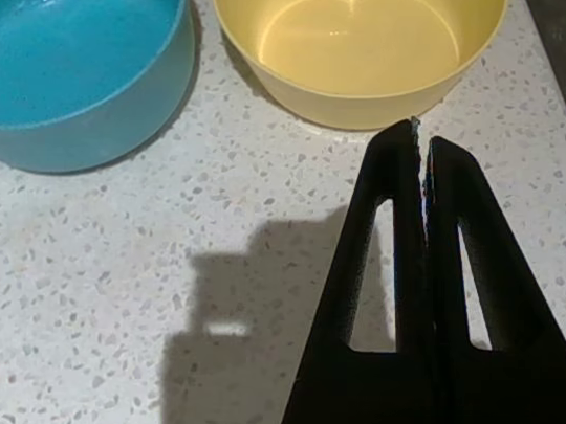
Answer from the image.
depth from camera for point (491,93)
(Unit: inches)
The camera sees point (491,93) at a depth of 11.3 inches.

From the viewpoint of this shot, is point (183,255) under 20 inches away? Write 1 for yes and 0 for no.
1

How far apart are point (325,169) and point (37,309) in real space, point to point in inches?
The distance of point (325,169) from point (37,309) is about 4.8 inches.

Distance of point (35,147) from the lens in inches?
Point (35,147) sits 9.9 inches from the camera.

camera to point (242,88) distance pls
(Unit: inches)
Point (242,88) has a depth from the camera of 11.6 inches.

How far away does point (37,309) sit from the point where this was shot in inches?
In this image, the depth of point (37,309) is roughly 10.3 inches.

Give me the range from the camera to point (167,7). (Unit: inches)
The distance between the lens and point (167,7) is 11.6 inches.

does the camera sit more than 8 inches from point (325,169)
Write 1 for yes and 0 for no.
1

